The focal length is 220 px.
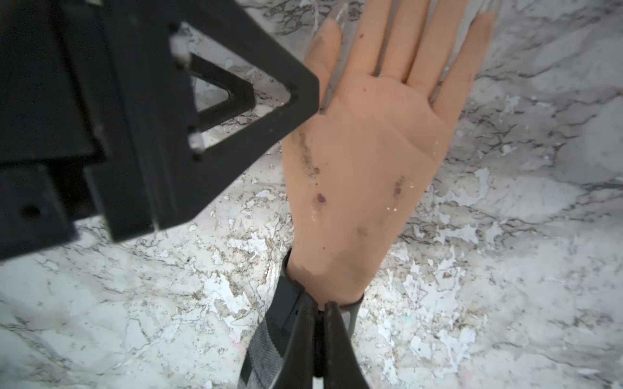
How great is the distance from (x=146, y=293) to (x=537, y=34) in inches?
12.75

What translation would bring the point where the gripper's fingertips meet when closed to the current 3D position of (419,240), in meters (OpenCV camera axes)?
(0.072, -0.021, 0.053)

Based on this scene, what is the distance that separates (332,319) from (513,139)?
0.149 m

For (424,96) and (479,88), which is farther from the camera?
(479,88)

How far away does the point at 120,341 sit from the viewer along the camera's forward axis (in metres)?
0.193

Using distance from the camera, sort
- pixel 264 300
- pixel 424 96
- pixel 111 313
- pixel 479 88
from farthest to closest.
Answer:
pixel 111 313 → pixel 264 300 → pixel 479 88 → pixel 424 96

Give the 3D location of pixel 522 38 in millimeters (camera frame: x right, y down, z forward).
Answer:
(124, -85, 129)

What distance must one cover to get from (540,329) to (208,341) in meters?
0.241

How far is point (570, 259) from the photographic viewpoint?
0.137m

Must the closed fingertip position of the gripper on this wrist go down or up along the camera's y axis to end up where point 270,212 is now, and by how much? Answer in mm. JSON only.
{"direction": "up", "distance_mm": 37}

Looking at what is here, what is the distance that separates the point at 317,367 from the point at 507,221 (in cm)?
14.4

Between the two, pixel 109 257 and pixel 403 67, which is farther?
pixel 109 257

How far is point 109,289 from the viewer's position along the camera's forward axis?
0.619 ft

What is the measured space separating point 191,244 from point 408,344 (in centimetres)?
17.7

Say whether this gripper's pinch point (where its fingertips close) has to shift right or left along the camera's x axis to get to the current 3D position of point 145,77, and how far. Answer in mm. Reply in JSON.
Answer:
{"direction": "left", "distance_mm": 37}

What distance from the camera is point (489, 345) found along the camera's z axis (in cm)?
14.8

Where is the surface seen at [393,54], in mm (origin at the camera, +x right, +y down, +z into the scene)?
(43, -68, 116)

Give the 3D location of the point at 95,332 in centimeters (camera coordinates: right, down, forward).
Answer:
(-19.6, 11.7, 19.6)

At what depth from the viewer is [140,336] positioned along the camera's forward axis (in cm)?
19.0

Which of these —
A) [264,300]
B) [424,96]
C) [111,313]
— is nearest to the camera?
[424,96]

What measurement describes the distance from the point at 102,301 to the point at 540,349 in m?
0.339

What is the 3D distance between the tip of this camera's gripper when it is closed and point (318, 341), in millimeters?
17

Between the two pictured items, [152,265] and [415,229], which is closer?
[415,229]

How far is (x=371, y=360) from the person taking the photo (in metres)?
0.161

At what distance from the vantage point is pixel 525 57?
12.9cm

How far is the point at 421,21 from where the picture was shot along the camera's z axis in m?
0.116

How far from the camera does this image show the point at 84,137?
45 millimetres
